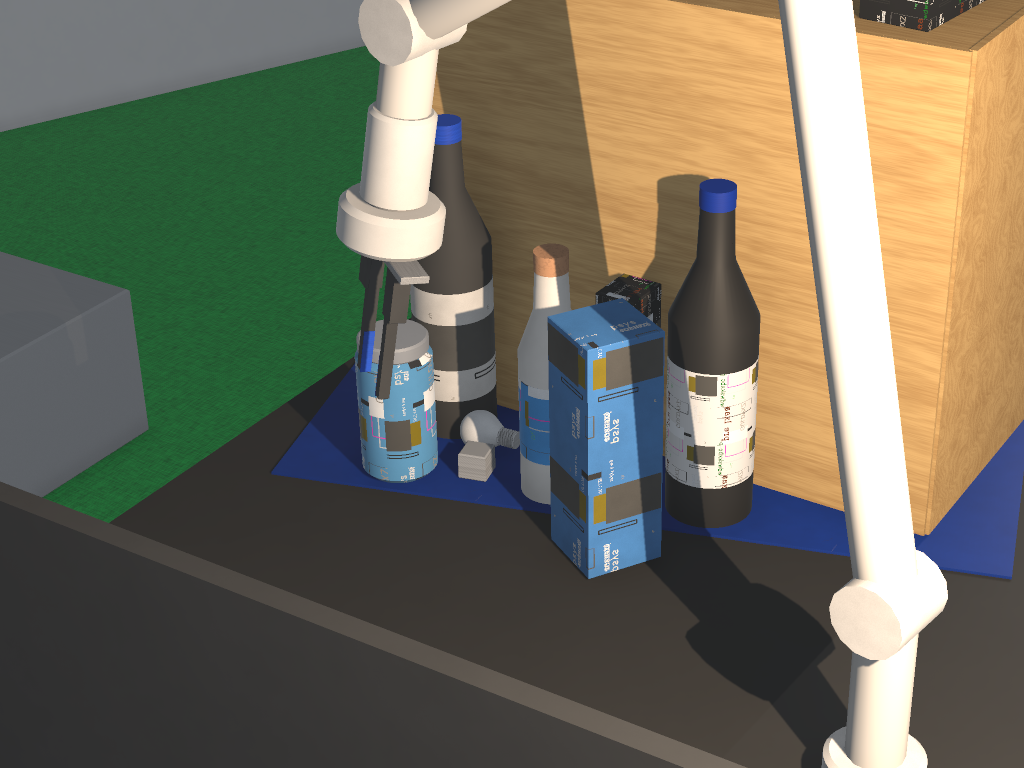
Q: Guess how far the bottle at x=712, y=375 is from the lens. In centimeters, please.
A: Somewhere near 153 cm.
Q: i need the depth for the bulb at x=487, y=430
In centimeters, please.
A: Roughly 170 cm from the viewpoint.
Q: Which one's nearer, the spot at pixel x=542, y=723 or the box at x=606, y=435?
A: The spot at pixel x=542, y=723 is closer.
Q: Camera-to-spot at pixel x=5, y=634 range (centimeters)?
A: Maybe 151 cm.
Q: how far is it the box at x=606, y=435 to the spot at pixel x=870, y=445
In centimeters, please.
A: ~34 cm
